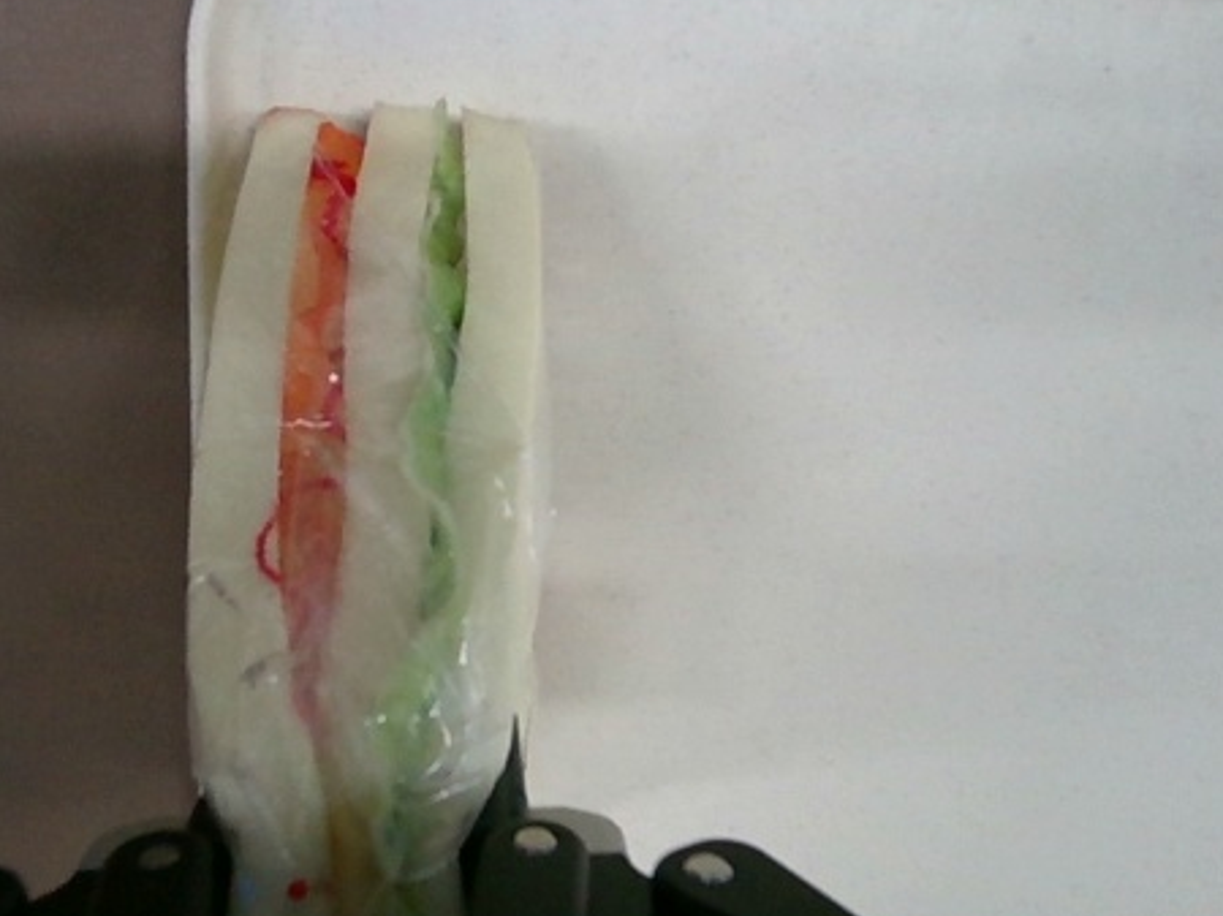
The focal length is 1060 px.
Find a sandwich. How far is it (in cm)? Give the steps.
Pixel: (368, 425)
Endpoints: (188, 564), (535, 583)
Span in the image = √((535 − 188)² + (583 − 564)²) = 348 px
True span ≈ 4.2 cm
Distance from the camera = focal length × true span ÷ span in the image = 1060 × 4.2 ÷ 348 = 12.8 cm
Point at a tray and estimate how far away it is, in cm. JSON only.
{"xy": [966, 226], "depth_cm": 20.7}
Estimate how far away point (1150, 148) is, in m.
0.206
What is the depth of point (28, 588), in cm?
21.8
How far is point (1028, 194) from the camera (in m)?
0.207
